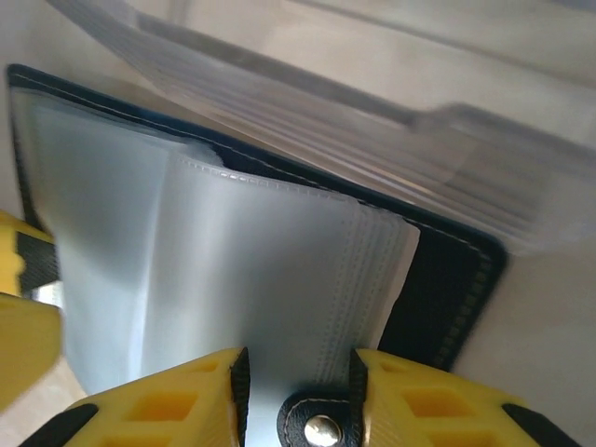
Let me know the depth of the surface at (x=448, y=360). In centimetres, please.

8.8 cm, roughly.

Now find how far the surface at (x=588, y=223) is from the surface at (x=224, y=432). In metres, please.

Straight line: 0.084 m.

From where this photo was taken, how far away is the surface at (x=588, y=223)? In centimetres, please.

The surface at (x=588, y=223) sits about 7.1 cm away.

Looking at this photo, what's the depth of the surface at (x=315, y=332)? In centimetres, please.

It's about 9.5 cm away.

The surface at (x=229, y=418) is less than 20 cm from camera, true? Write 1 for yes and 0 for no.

1

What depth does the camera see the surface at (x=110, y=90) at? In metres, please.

It's 0.117 m away.

